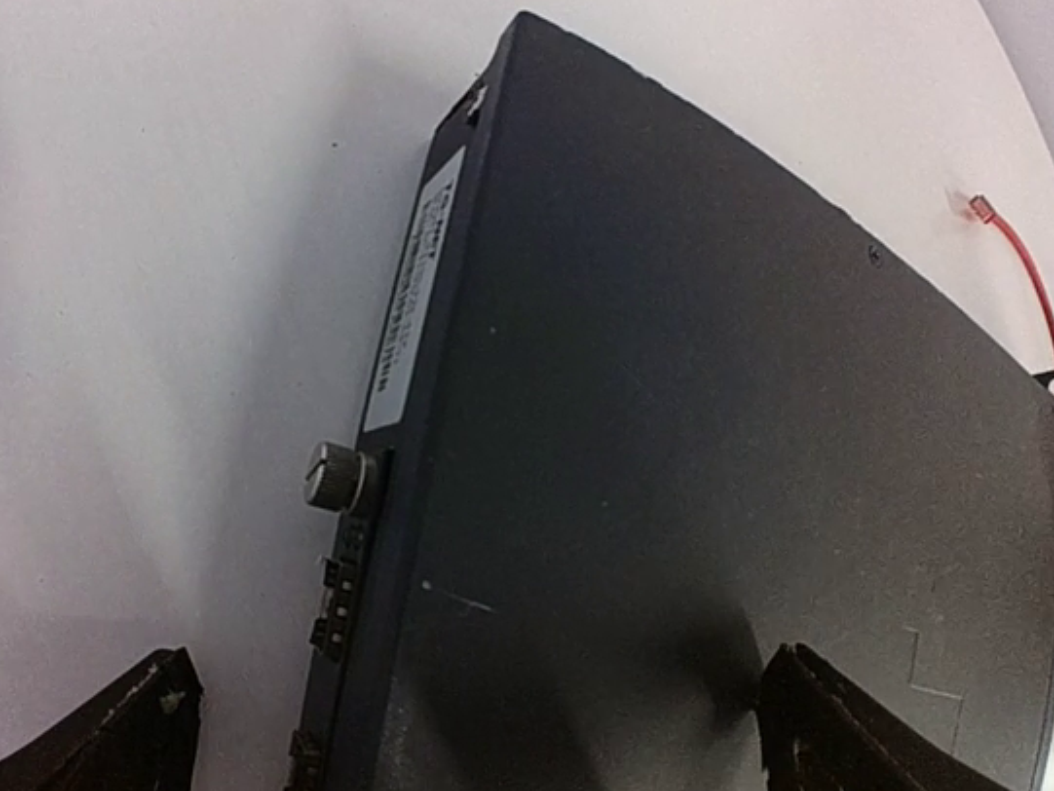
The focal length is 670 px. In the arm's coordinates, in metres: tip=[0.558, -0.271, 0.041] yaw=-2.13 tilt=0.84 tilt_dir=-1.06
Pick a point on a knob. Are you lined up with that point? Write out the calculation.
Knob: at (339, 480)
Spot straight below the gripper: (478, 700)
Gap right in the image ≈ -0.022 m
Gap up in the image ≈ 0.033 m
Image right, in the arm's axes = (cos(yaw), sin(yaw)) = (cos(-2.13), sin(-2.13)) = (-0.531, -0.848)
Image up, in the arm's axes = (-sin(yaw), cos(yaw)) = (0.848, -0.531)
Move = gap right · image right + gap up · image up = -0.022 · (-0.531, -0.848) + 0.033 · (0.848, -0.531) = (0.040, 0.001) m
Goal = tip + move = (0.558, -0.271) + (0.040, 0.001) = (0.598, -0.270) m
Distance to move = √(0.040² + 0.001²) = 0.040 m
Lined up (within 0.02 m)? 0.040 ≥ 0.02, so no
